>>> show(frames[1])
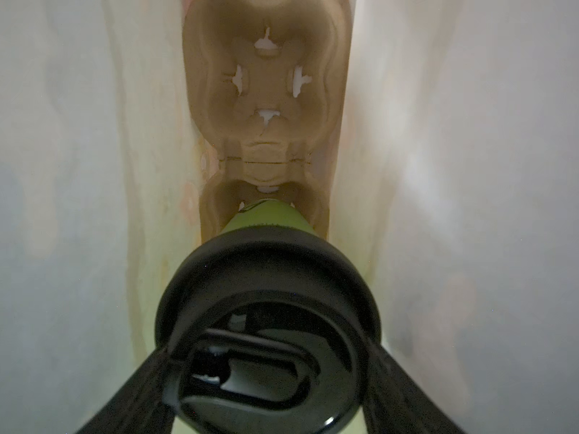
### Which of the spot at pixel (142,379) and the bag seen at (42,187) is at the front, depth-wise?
The spot at pixel (142,379).

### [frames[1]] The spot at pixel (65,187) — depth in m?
0.175 meters.

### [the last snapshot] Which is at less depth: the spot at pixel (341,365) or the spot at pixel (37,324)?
The spot at pixel (341,365).

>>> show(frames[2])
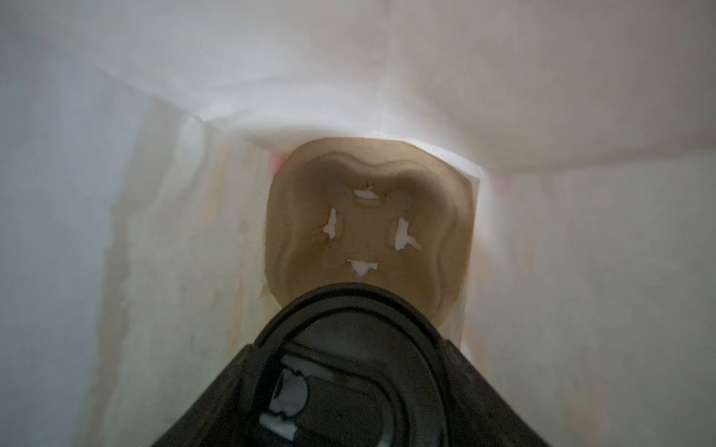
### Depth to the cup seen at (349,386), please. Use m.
0.076 meters.

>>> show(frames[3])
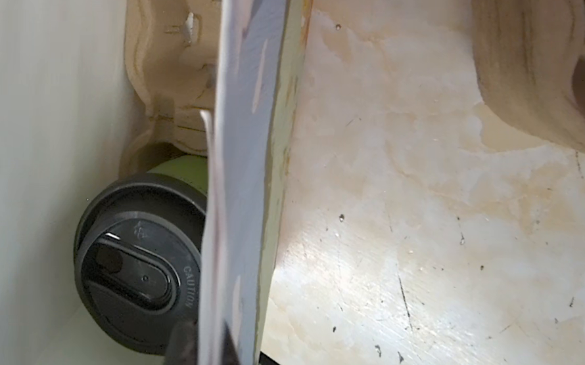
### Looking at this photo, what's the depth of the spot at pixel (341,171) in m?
0.328 meters.

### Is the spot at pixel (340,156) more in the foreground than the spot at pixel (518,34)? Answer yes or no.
No.

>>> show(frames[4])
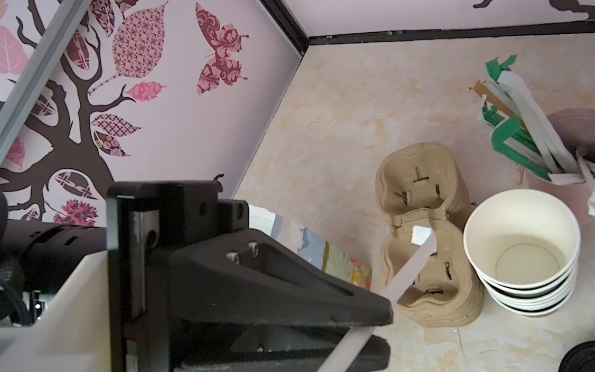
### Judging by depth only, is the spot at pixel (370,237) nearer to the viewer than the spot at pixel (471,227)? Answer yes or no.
No.

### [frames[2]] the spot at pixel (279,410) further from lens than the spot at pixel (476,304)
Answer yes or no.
No.

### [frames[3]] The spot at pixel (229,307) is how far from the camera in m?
0.096 meters.

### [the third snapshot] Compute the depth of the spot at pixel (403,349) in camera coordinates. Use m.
0.352 meters.

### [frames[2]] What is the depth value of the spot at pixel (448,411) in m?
0.076 meters.

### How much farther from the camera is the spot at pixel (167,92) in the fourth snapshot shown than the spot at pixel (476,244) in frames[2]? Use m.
0.626 meters.

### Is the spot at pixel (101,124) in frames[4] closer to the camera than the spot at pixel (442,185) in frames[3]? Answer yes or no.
No.

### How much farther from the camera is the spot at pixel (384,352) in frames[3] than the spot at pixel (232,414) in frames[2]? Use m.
0.282 meters.

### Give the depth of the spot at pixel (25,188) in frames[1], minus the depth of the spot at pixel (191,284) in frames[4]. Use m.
0.043 meters.

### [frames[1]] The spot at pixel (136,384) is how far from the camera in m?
0.067 meters.

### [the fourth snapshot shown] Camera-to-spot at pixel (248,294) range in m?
0.123 meters.

